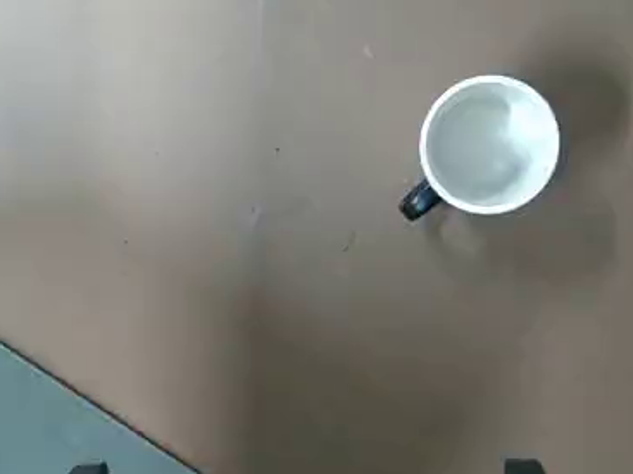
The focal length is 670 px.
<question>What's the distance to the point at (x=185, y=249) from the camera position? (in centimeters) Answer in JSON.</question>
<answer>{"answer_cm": 58.1}</answer>
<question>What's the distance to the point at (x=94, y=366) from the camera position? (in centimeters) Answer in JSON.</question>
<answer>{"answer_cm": 60.6}</answer>
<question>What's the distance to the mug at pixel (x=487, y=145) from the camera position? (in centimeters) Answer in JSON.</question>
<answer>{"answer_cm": 53.4}</answer>
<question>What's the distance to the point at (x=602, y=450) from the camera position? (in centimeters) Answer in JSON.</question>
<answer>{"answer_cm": 55.6}</answer>
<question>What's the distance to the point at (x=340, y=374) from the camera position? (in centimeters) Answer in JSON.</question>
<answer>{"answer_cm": 57.8}</answer>
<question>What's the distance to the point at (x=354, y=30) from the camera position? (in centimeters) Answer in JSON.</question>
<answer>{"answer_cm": 53.7}</answer>
